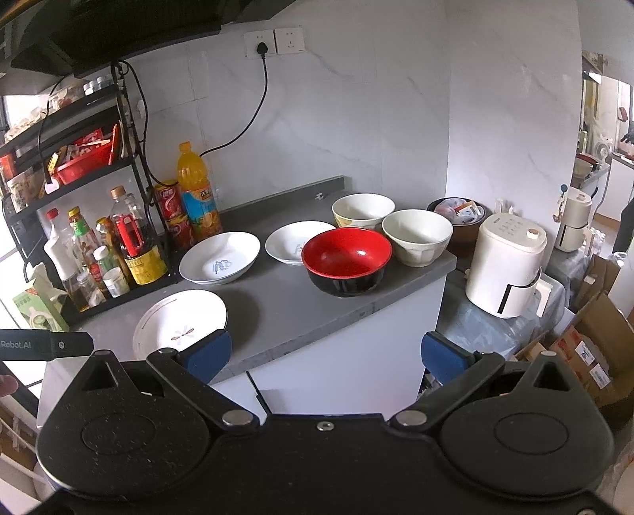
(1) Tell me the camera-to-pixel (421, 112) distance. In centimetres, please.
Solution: 99.1 cm
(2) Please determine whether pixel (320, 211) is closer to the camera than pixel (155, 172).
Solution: no
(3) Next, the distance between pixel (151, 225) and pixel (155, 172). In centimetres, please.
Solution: 22.6 cm
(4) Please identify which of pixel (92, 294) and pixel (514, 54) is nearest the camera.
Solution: pixel (92, 294)
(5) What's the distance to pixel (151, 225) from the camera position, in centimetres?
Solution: 55.9 cm
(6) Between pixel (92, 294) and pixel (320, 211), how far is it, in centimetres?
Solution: 67.8 cm
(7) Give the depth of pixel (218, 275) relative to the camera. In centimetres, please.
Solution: 65.2 cm
